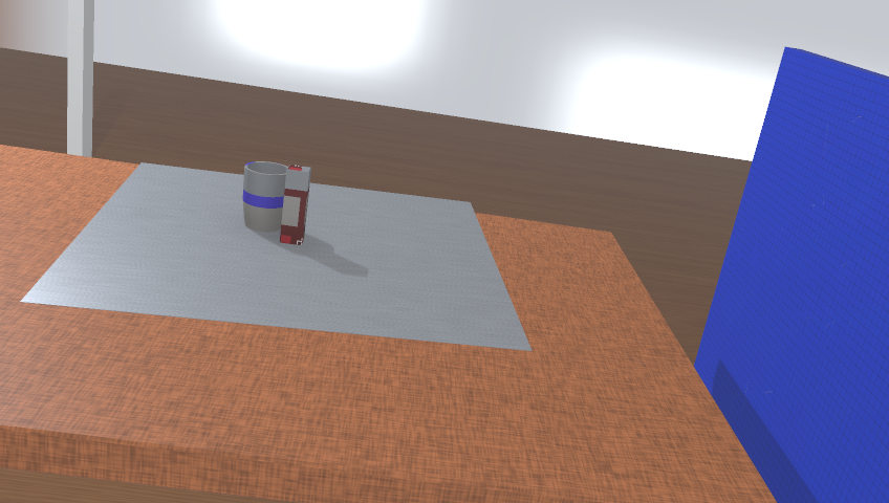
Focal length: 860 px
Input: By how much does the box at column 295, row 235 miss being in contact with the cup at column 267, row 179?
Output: 1.0 centimetres
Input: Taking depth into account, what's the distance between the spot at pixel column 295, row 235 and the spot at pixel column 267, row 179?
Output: 6.0 centimetres
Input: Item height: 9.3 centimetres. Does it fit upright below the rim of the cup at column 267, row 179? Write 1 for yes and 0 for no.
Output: 0
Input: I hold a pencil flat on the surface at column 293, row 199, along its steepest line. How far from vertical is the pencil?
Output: 0 deg
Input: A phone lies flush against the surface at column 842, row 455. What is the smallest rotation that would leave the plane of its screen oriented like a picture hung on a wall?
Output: 0 deg
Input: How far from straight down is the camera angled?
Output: 70 deg
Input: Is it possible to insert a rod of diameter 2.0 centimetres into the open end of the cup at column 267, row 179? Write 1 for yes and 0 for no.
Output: 1
